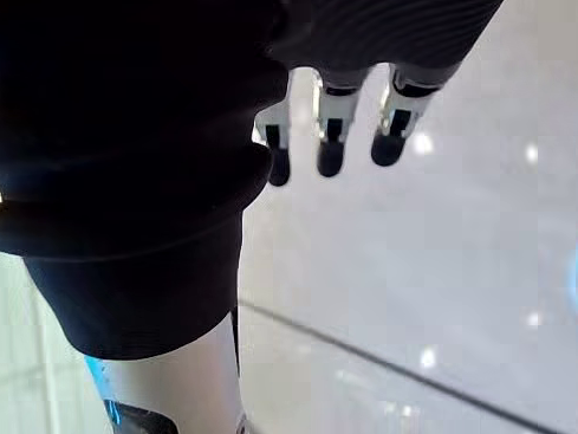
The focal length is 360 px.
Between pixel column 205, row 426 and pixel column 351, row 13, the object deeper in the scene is pixel column 205, row 426.
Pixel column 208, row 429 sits 9.6 centimetres from the camera.
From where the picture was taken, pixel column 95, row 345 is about 7.8 centimetres away.
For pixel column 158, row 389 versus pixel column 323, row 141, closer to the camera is pixel column 158, row 389.
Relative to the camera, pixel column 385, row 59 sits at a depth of 8.2 centimetres.
